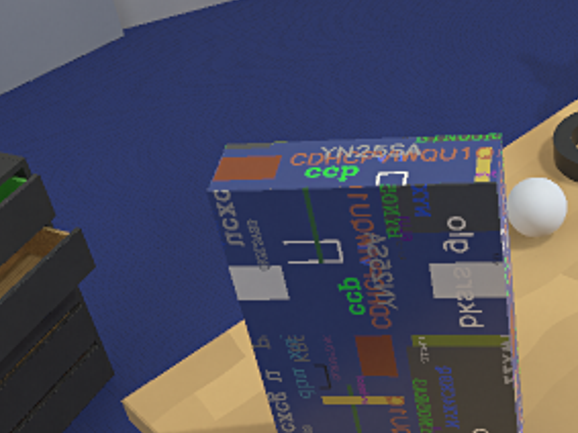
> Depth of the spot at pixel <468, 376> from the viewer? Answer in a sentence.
It's 75 cm away.
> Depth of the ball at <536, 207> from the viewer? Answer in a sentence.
It's 98 cm away.
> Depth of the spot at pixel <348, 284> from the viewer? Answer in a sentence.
It's 71 cm away.
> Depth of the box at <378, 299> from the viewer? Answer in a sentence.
It's 72 cm away.
